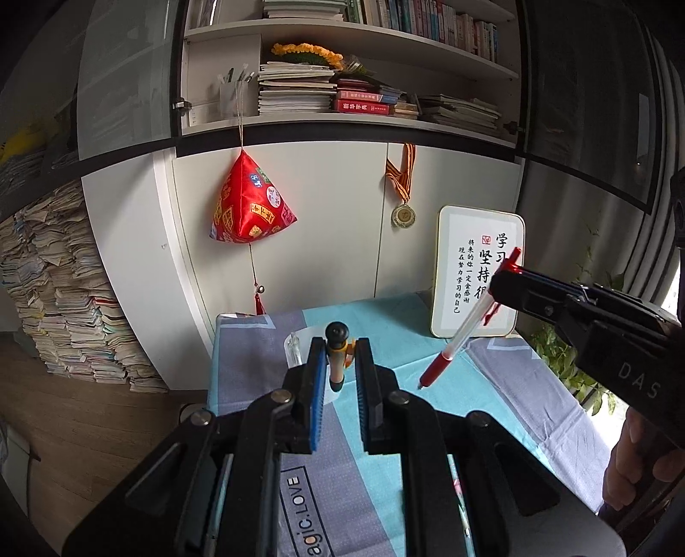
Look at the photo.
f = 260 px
**Question:** Check if the spot at <463, 109> is closer to camera than the spot at <457, 424>.
A) No B) Yes
**Answer:** A)

**Question:** Looking at this photo, what's the depth of the spot at <257, 406>?
A) 7.2cm B) 3.3cm
**Answer:** A)

**Question:** What is the distance between the camera and the spot at <225, 392>?
A) 47.7cm B) 24.1cm C) 33.9cm
**Answer:** C)

**Question:** I want to know how far the spot at <473, 86> is from the camera.
A) 52.9cm B) 105.8cm C) 74.8cm
**Answer:** C)

**Question:** Need depth of the spot at <400, 140> from the camera.
A) 59.4cm B) 116.9cm
**Answer:** A)

**Question:** Distance of the spot at <463, 109> relative to the spot at <225, 392>?
A) 186.2cm B) 98.6cm
**Answer:** B)

